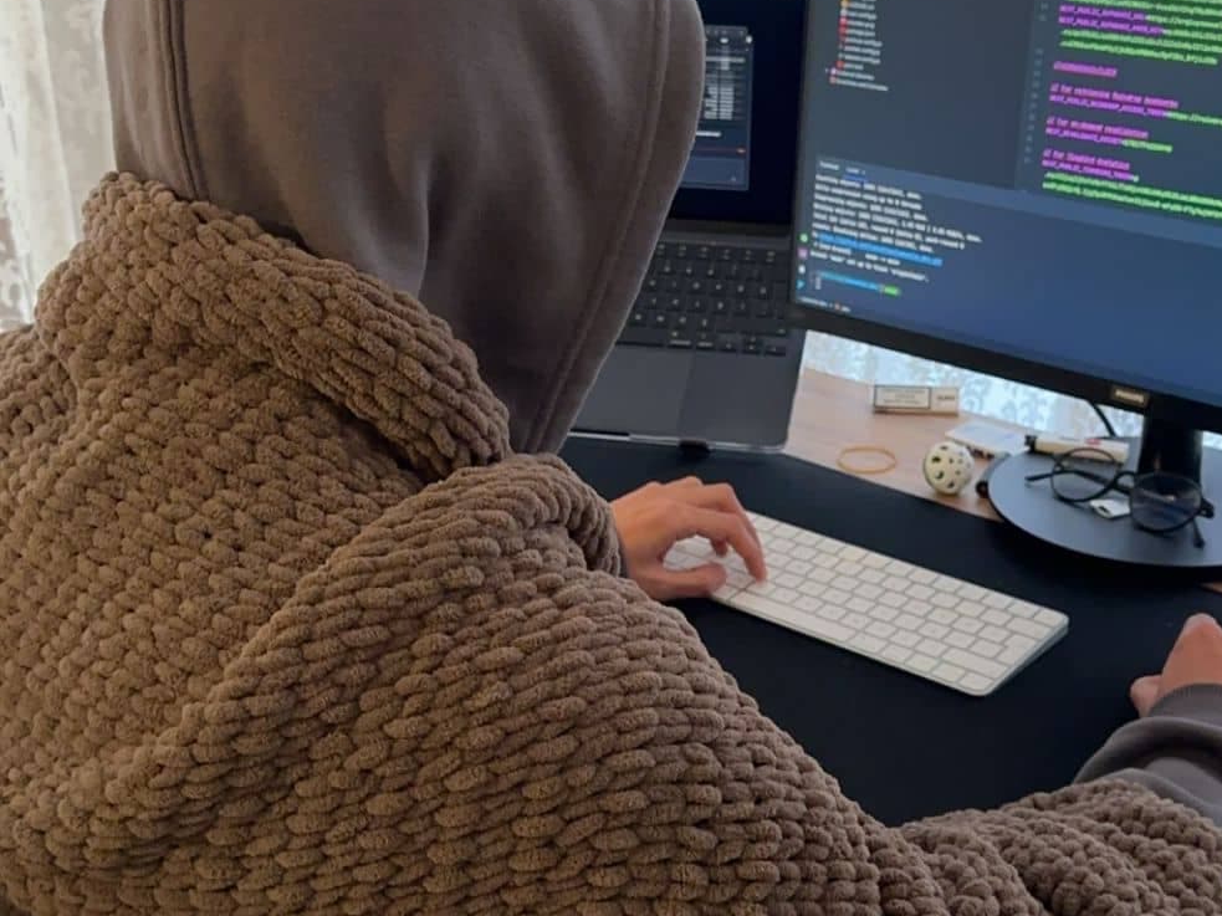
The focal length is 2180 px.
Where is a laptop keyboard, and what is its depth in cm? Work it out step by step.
Pixel: (714, 300)
Opposite edges: (633, 307), (788, 295)
Size in pixels = sqrt((788 - 633)^2 + (307 - 295)^2) = 155 px
True size: about 12.5 cm
Distance from the camera = focal length * true size / size in pixels = 2180 * 12.5 / 155 = 175.8 cm
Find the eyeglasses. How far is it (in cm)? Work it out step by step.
Pixel: (1130, 487)
Opposite edges: (1041, 467), (1211, 516)
Size in pixels = sqrt((1211 - 1041)^2 + (516 - 467)^2) = 177 px
True size: about 12.9 cm
Distance from the camera = focal length * true size / size in pixels = 2180 * 12.9 / 177 = 158.9 cm
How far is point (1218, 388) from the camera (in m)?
1.467
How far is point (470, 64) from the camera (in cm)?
98.7
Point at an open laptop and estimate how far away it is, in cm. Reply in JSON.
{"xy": [722, 244], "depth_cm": 175.1}
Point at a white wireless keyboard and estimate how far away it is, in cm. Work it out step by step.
Pixel: (883, 610)
Opposite edges: (674, 549), (1041, 651)
Size in pixels = sqrt((1041 - 674)^2 + (651 - 549)^2) = 381 px
True size: about 25.0 cm
Distance from the camera = focal length * true size / size in pixels = 2180 * 25.0 / 381 = 143.0 cm
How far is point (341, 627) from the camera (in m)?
0.881
